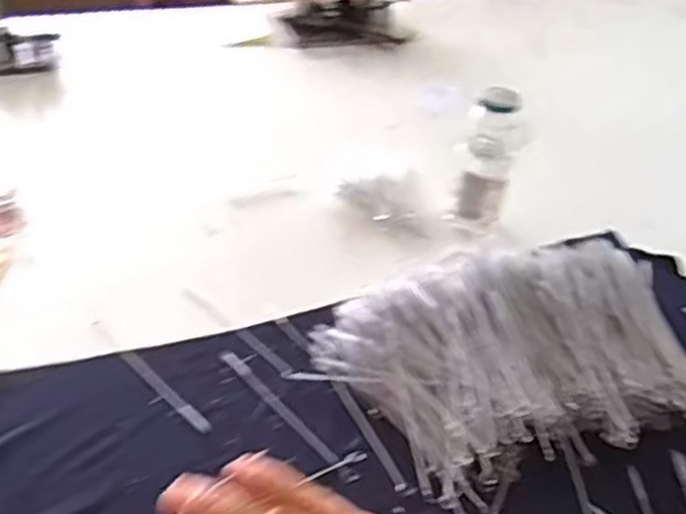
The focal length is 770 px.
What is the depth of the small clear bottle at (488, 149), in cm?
86.3
